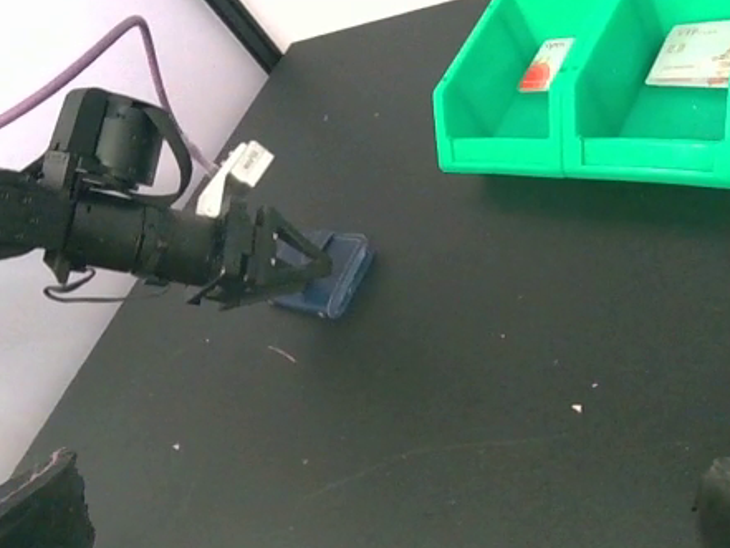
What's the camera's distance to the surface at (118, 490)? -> About 60.2 centimeters
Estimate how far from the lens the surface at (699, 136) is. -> About 45.8 centimeters
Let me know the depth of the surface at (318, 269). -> About 53.0 centimeters
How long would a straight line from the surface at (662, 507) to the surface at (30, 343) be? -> About 73.6 centimeters
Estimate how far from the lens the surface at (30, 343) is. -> About 80.2 centimeters
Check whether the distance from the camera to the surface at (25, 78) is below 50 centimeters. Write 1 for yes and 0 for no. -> 0
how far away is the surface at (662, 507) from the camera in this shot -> About 33.9 centimeters
